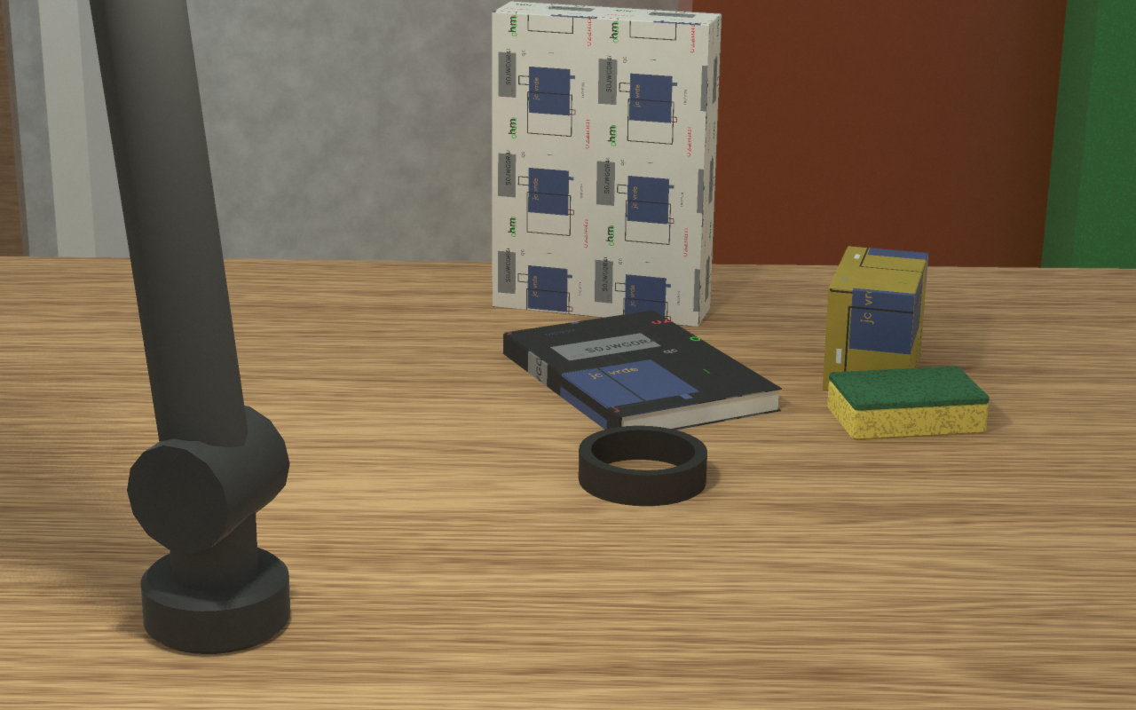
**Question:** What is the Euclidean distance between point (x=51, y=530) and the book at (x=640, y=372) (metres)? Answer in JSON.
**Answer:** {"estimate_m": 0.49}

**Question:** Say the depth of the box at (x=603, y=160). In metres, please. Answer in JSON.
**Answer:** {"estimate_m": 1.76}

**Question:** Looking at this photo, is point (x=756, y=319) or point (x=634, y=416) farther from where the picture was taken? Answer in JSON.
**Answer:** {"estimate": "point (x=756, y=319)"}

**Question:** I'd like the distance from the camera to the book at (x=640, y=372). In metres, please. Answer in JSON.
**Answer:** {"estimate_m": 1.62}

**Question:** Would you say the sponge at (x=907, y=402) lies more than 0.78 m from where the camera is? Answer in JSON.
**Answer:** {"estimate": true}

